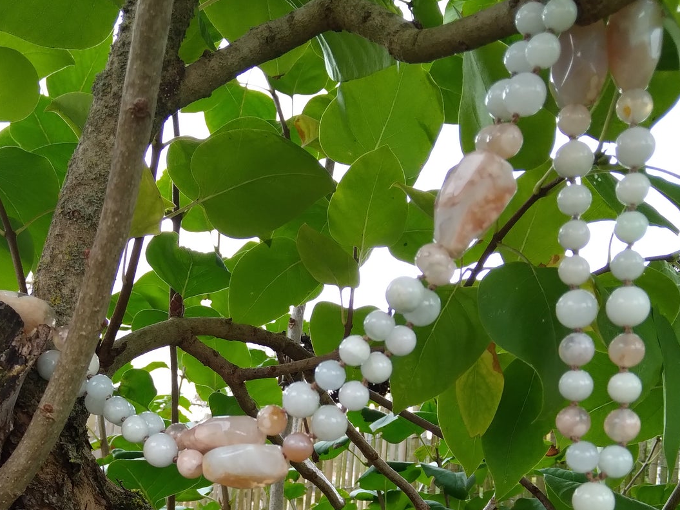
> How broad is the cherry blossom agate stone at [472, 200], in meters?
0.016 m
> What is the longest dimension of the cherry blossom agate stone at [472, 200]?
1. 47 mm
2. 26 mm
2.
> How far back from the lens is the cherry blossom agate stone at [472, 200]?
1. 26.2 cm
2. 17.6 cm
1.
